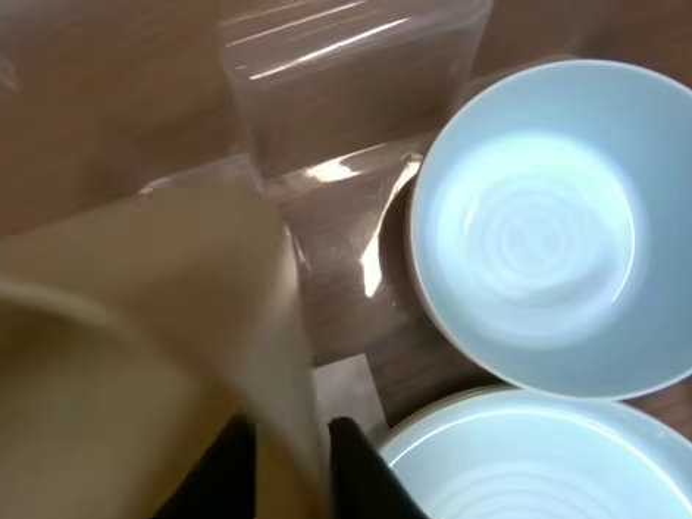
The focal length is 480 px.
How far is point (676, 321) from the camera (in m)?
0.175
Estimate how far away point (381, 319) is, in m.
0.238
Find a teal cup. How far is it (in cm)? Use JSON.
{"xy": [585, 241], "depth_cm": 20.5}
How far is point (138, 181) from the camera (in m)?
0.233
